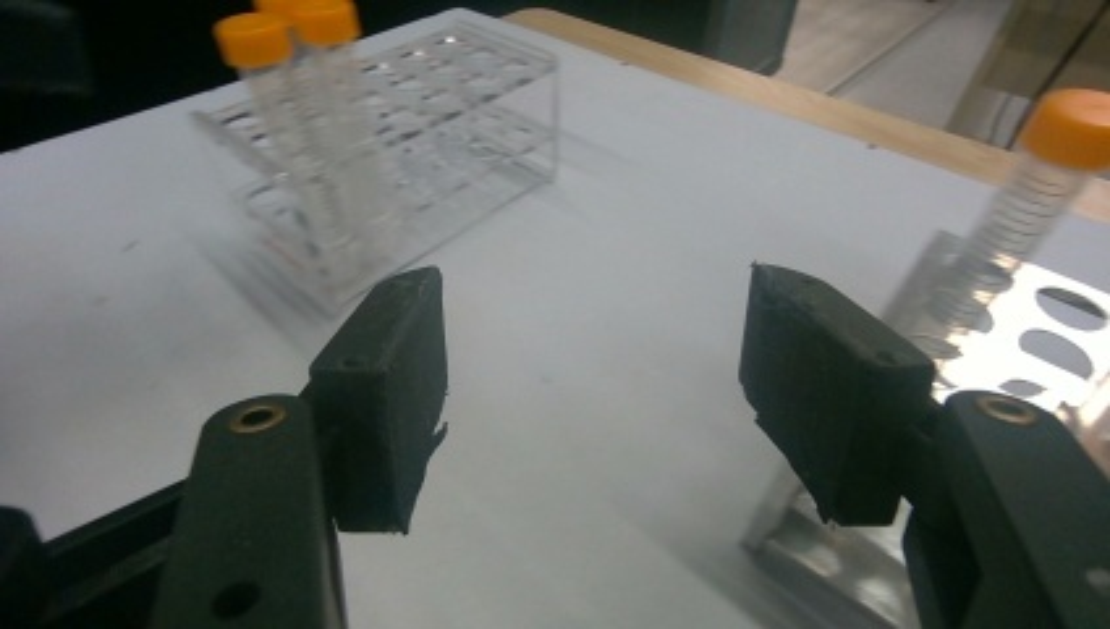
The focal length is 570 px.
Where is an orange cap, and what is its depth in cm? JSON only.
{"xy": [1066, 134], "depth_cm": 13.3}
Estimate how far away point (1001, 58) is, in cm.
120.4
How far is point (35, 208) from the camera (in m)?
0.32
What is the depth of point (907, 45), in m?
2.29
